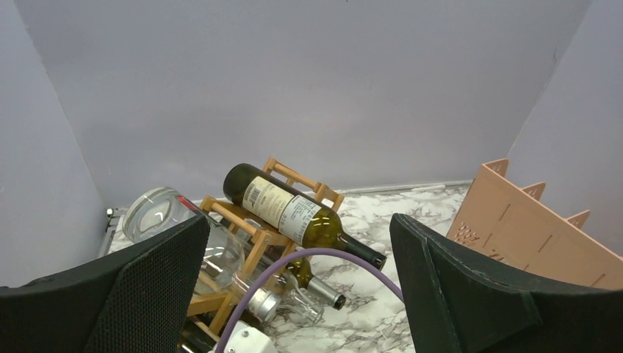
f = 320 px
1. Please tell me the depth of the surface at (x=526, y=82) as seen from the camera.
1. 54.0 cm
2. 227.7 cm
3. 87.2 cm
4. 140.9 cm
3. 87.2 cm
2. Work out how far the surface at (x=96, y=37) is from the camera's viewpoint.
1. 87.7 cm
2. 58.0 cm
2. 58.0 cm
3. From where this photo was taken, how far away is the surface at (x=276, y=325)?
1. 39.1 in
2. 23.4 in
2. 23.4 in
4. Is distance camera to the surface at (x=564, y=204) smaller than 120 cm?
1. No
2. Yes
2. Yes
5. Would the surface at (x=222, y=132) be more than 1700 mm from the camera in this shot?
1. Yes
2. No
2. No
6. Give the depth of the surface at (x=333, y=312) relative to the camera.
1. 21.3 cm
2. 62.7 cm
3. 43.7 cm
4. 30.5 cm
2. 62.7 cm
